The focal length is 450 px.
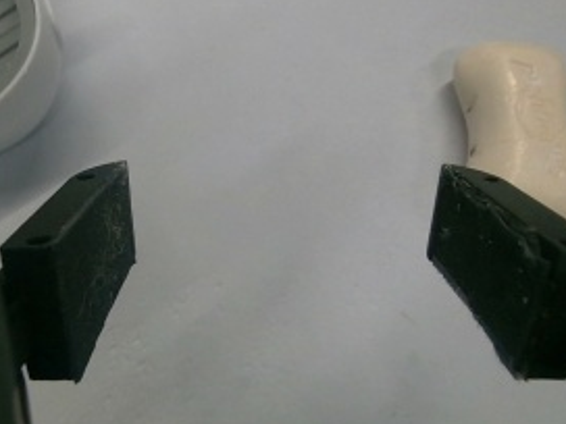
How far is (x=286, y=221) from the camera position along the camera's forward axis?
19.4 centimetres

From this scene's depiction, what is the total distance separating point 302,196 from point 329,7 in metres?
0.112

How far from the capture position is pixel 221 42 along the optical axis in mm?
225

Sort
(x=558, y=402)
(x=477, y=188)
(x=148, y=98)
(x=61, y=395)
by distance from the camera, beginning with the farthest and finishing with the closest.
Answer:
(x=148, y=98) > (x=558, y=402) > (x=61, y=395) > (x=477, y=188)

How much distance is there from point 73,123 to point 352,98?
0.432 feet

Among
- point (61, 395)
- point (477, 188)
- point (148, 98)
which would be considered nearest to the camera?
point (477, 188)

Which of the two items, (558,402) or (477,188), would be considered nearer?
(477,188)

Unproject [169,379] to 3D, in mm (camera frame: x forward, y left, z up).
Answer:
(166, 42, -62)

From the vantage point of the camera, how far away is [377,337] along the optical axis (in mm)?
181

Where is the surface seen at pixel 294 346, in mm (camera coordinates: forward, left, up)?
(176, -4, -52)

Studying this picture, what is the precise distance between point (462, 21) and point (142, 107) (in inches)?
6.91

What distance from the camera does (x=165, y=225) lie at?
0.615ft

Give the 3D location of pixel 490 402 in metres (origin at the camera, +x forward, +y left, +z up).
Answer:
(0.178, -0.079, -0.073)

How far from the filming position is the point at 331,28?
0.236 meters

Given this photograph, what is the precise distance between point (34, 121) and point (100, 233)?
114 mm

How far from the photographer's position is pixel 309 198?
0.199 metres

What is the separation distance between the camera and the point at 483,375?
0.181 meters

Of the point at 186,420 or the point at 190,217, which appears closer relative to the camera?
the point at 186,420

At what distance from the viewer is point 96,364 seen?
0.540 ft

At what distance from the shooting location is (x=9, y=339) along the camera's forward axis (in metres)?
0.060

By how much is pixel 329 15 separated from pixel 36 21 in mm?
146

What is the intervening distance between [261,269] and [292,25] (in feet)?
0.427

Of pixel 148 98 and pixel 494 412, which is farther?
pixel 148 98
